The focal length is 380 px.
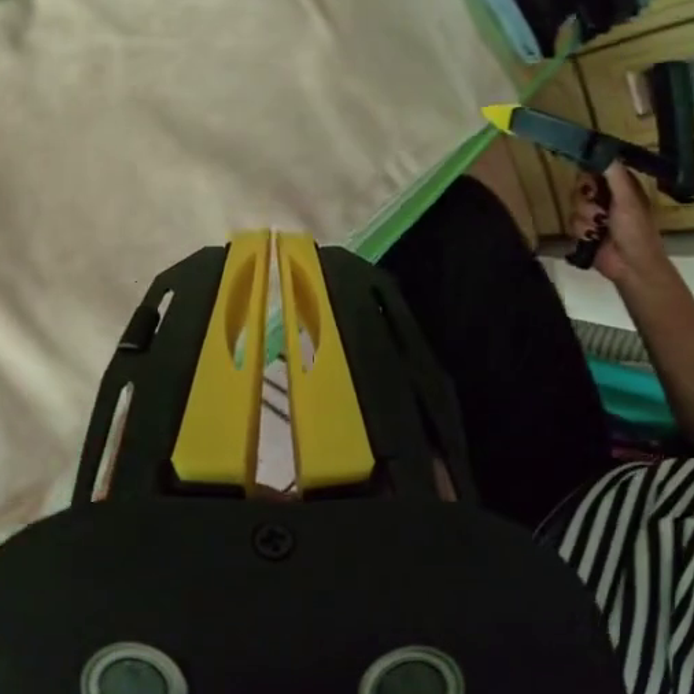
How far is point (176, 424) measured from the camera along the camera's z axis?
0.07m

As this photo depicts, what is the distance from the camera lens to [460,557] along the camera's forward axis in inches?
2.23

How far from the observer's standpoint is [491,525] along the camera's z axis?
2.39 inches

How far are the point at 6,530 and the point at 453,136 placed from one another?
0.56 metres

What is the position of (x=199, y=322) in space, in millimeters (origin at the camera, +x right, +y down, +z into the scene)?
(-35, -5, 87)

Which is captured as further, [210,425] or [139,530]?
[210,425]

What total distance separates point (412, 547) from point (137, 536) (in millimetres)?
41

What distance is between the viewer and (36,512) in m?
0.21

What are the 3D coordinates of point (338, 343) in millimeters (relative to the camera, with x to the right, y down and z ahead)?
(-2, -1, 90)

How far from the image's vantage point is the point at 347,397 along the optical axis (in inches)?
3.20

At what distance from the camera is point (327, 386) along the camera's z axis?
3.24 inches

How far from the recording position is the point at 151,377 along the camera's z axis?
7.5 cm

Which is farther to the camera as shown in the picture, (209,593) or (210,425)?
(210,425)

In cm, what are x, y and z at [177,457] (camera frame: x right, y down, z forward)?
(-3.0, 2.2, 6.6)

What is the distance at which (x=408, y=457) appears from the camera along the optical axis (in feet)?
0.24

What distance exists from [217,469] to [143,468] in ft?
0.04

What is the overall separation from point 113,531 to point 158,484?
0.54 inches

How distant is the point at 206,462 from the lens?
6.7 cm
